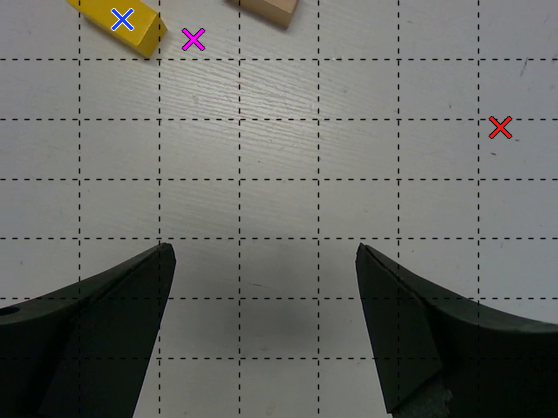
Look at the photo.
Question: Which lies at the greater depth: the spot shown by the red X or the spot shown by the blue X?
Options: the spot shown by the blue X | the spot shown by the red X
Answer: the spot shown by the red X

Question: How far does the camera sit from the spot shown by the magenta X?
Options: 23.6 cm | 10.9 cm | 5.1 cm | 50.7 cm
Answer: 23.6 cm

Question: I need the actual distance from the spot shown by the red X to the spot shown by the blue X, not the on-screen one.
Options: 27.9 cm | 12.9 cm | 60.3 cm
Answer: 27.9 cm

